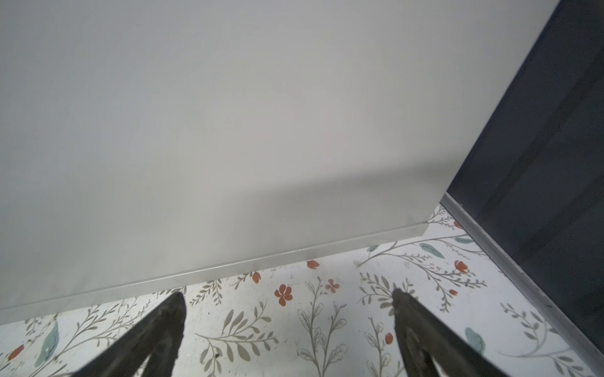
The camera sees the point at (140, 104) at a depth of 9.9 cm.
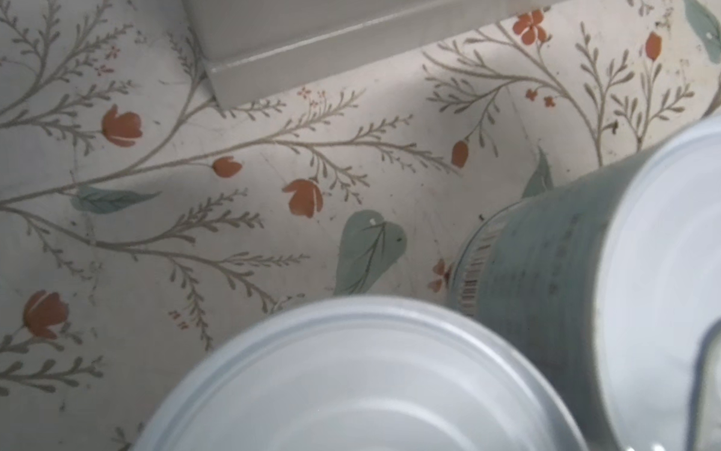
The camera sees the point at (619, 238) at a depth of 7.0 cm.
